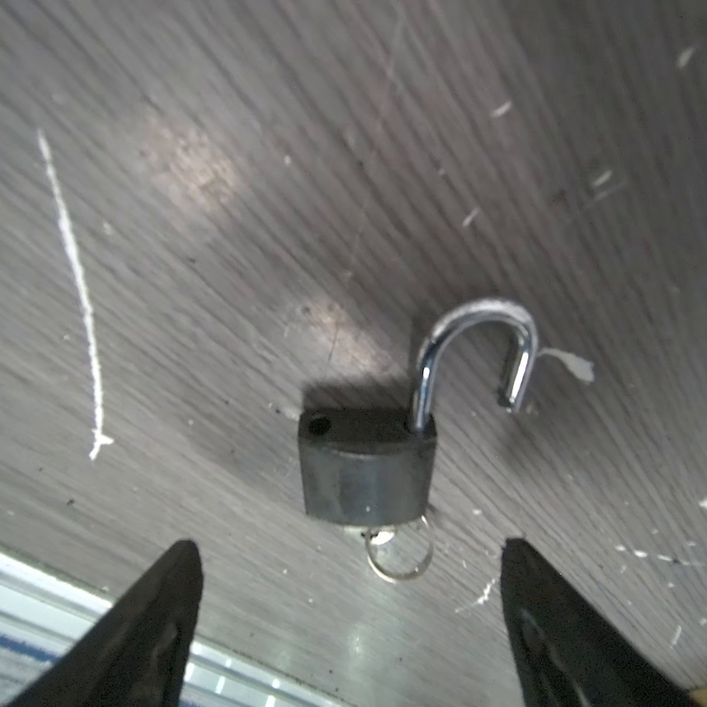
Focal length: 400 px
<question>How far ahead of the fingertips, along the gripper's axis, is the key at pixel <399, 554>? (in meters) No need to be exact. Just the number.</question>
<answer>0.03</answer>
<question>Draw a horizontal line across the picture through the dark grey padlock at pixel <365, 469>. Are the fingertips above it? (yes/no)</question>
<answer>No.</answer>
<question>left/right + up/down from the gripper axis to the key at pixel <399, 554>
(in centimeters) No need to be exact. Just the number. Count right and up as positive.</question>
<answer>[+2, -3]</answer>
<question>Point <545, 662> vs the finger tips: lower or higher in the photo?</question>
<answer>Lower.</answer>
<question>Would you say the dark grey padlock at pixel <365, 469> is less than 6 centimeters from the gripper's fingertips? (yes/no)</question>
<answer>Yes.</answer>
